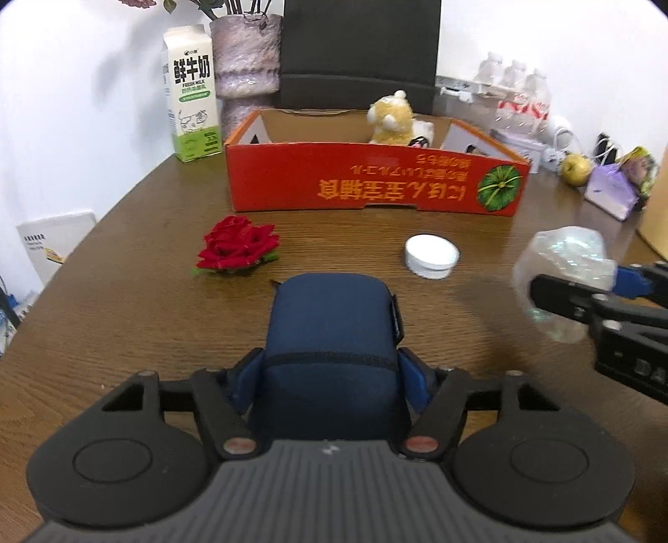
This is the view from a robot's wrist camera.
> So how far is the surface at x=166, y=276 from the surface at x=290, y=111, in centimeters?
Roughly 33.9 centimeters.
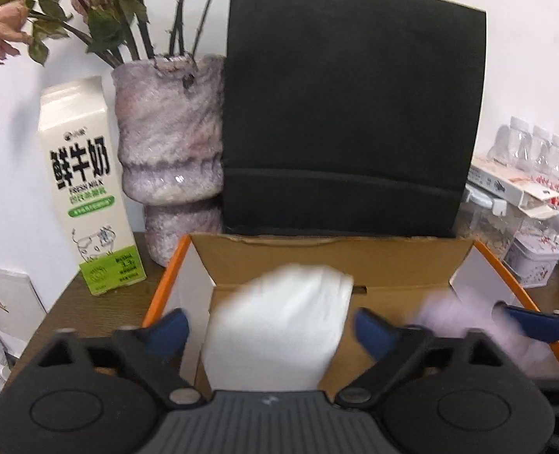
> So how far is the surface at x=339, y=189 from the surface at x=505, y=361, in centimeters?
Roughly 23.3 centimeters.
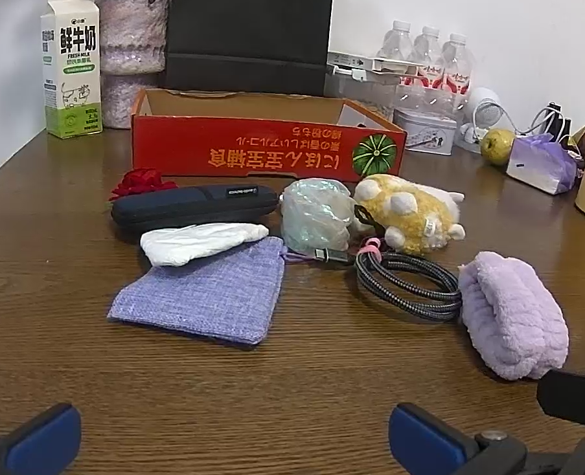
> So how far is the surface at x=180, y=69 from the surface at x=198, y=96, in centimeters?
Roughly 5.8 centimeters.
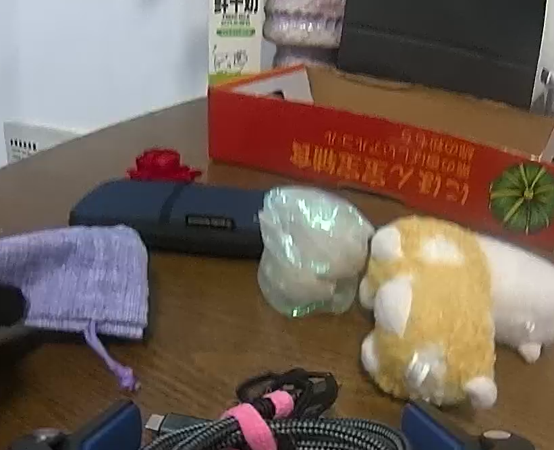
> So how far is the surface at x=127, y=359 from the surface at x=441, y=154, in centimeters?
Roughly 27.5 centimeters.
